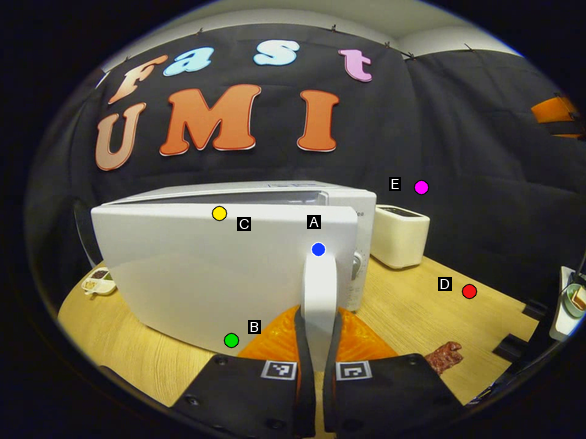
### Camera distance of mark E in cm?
~83cm

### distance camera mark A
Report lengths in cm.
~14cm

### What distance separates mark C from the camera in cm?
~14cm

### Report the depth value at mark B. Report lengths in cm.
~18cm

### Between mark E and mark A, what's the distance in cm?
~96cm

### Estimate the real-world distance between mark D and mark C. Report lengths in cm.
~55cm

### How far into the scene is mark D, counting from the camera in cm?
~30cm

